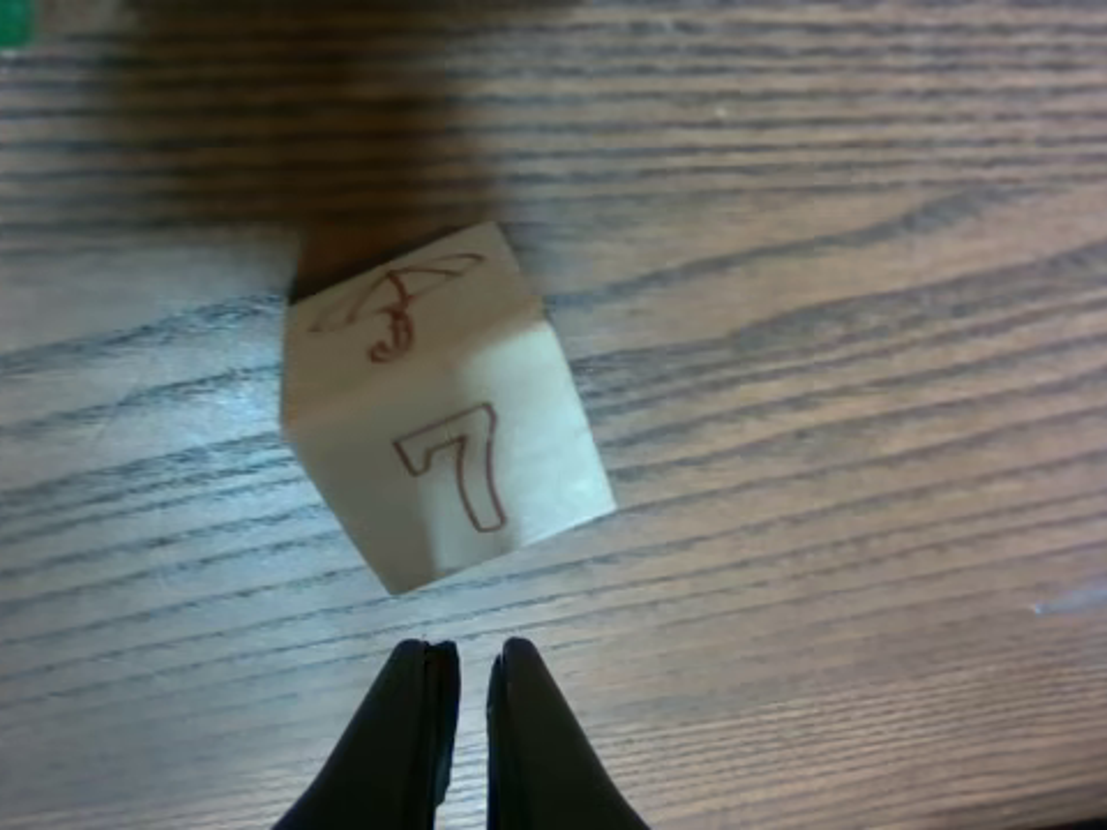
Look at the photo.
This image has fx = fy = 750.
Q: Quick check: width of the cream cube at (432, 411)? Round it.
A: 0.03 meters.
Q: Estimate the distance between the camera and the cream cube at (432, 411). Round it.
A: 0.08 meters.
